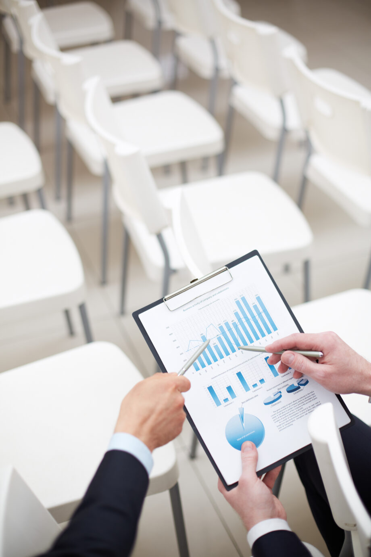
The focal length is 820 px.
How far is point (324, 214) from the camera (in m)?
2.782
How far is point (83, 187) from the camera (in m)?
2.987
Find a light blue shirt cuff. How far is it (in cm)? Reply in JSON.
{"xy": [132, 448], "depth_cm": 117.3}
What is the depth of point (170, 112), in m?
2.456
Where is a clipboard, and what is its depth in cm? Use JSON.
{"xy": [237, 372], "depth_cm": 128.0}
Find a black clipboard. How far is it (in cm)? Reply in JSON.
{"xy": [196, 294], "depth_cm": 128.3}
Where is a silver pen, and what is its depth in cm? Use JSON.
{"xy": [301, 352], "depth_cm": 127.1}
